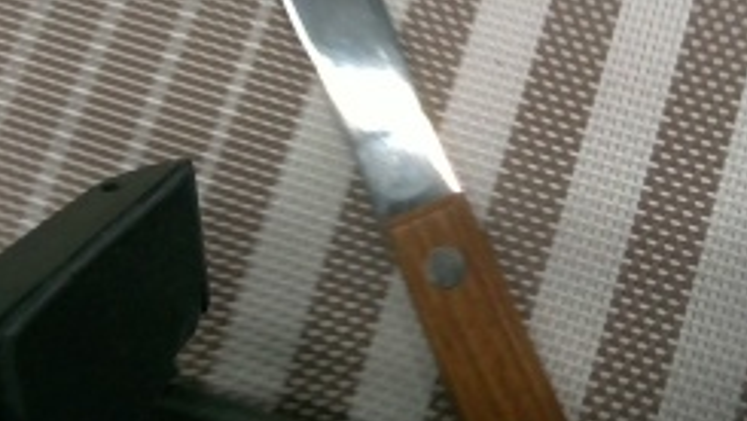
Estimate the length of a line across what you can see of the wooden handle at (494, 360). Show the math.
Physical span ≈ 1.3 cm
Edges: (445, 381), (530, 345)
Apparent span = √((530 − 445)² + (381 − 345)²) = 92 px
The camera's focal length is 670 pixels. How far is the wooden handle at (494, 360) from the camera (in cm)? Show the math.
Distance from the camera = focal length × physical span ÷ apparent span = 670 × 1.3 ÷ 92 = 9.5 cm
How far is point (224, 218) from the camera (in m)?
0.11
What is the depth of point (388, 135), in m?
0.11
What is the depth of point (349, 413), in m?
0.10
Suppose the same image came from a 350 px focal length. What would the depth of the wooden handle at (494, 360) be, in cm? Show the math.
Distance from the camera = focal length × physical span ÷ apparent span = 350 × 1.3 ÷ 92 = 4.9 cm
